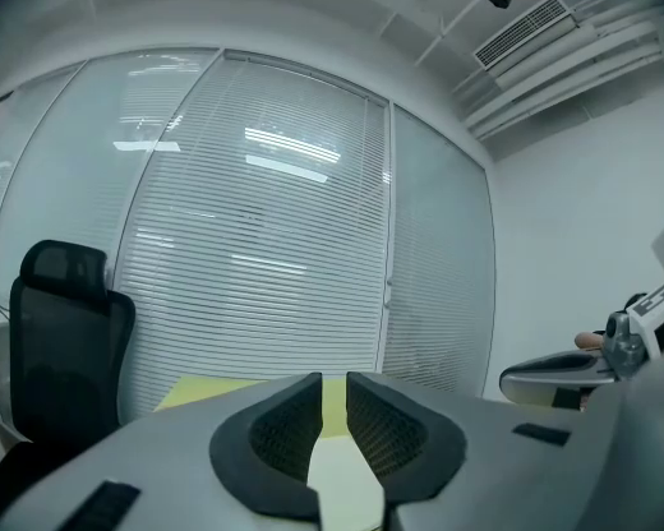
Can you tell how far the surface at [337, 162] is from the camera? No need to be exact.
It's about 850 mm away.
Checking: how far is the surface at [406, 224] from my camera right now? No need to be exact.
Roughly 956 mm from the viewpoint.
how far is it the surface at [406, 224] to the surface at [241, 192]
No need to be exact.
781 mm or so.
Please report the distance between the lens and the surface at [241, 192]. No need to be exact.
I'd estimate 675 mm.
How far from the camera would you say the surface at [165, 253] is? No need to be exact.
Looks like 547 mm.
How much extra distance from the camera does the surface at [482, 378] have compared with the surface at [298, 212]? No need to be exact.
The surface at [482, 378] sits 345 mm further back.
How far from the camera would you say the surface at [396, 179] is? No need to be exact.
It's 980 mm away.
